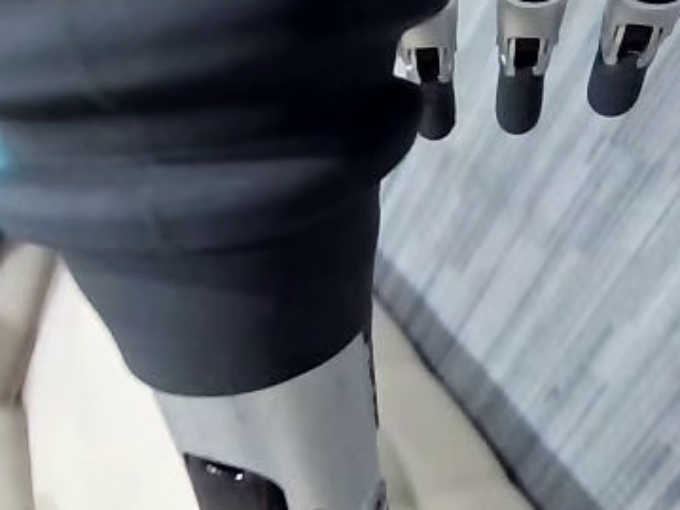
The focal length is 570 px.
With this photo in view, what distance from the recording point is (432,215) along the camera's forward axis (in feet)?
2.881

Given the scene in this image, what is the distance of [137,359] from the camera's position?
7.1cm

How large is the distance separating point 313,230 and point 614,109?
5.31 inches

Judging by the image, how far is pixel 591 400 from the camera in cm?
62.0

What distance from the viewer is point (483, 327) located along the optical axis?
30.03 inches

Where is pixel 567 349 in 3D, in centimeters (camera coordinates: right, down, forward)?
(27.2, 11.4, 65.6)

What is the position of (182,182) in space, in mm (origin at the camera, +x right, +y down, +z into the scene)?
(-15, -7, 58)

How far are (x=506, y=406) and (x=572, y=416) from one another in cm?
9.5

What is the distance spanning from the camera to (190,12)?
48 millimetres

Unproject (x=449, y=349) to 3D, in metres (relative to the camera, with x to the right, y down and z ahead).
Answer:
(0.157, 0.135, 0.804)

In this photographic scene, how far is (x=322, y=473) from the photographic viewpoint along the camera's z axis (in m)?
0.075

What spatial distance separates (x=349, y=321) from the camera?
0.070 metres

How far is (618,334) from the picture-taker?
1.990ft

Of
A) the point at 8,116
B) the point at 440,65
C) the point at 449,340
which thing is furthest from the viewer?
the point at 449,340

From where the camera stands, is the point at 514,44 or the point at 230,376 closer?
the point at 230,376

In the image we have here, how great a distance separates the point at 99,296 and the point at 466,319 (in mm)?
752

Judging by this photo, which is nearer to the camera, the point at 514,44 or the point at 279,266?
the point at 279,266

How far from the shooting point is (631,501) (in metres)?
0.569

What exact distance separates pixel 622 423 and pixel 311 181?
644 millimetres

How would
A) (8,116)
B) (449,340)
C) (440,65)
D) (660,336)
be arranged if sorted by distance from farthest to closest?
(449,340)
(660,336)
(440,65)
(8,116)

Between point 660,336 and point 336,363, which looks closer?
point 336,363

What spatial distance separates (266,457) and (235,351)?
15 mm

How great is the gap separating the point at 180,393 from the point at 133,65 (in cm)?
3.7
